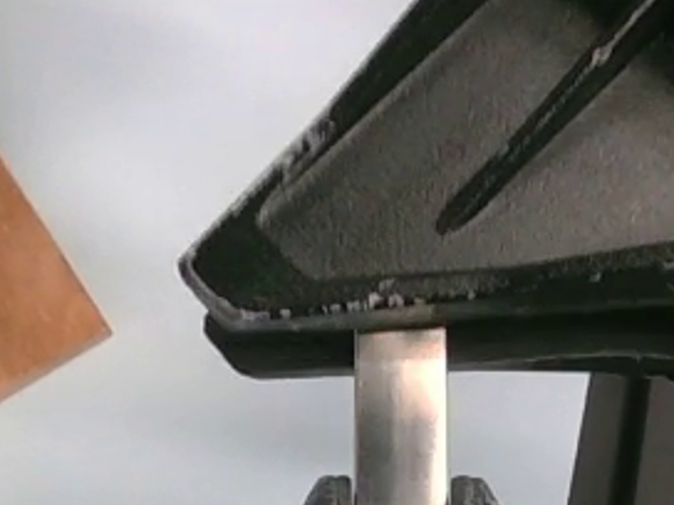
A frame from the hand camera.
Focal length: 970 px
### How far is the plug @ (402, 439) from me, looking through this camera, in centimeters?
13.9 cm.

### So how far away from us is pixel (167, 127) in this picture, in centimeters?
53.8 cm.

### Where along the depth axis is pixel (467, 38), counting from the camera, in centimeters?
14.7 cm.

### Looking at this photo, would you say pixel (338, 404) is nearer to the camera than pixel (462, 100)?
No.

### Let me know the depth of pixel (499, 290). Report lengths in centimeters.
14.1 cm.

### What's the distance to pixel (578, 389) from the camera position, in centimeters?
49.4 cm.

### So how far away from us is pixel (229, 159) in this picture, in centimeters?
53.2 cm.

